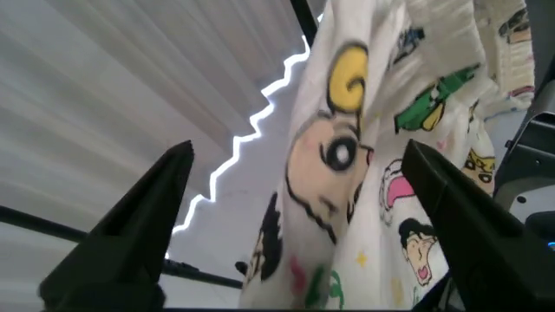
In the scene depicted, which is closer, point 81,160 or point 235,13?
point 81,160

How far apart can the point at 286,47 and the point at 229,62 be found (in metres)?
0.42

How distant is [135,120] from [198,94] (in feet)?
0.98

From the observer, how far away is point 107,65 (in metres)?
0.95

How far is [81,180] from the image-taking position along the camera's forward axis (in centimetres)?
103.0

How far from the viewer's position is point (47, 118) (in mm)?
873

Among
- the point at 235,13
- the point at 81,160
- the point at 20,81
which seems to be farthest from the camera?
the point at 235,13

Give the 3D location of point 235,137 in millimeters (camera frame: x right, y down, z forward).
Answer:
(-221, -104, 1578)

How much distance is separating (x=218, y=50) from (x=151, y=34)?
1.064ft

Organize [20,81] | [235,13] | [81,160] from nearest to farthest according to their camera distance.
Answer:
[20,81], [81,160], [235,13]

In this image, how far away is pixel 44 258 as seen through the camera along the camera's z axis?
3.371ft

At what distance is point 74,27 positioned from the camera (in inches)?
32.95

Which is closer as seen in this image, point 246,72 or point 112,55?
point 112,55

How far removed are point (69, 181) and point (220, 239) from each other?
2.138ft

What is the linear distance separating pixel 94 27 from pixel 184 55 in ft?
1.11

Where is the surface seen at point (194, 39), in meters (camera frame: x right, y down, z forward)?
(-0.330, -0.478, 1.159)

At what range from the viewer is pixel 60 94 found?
2.873 ft

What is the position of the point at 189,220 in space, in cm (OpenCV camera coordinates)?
(-43.9, 33.0, 145.0)

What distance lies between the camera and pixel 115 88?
1.00m

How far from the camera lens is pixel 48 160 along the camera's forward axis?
917 mm

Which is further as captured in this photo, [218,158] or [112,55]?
[218,158]

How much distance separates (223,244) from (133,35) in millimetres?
928

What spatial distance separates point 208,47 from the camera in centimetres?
122.5
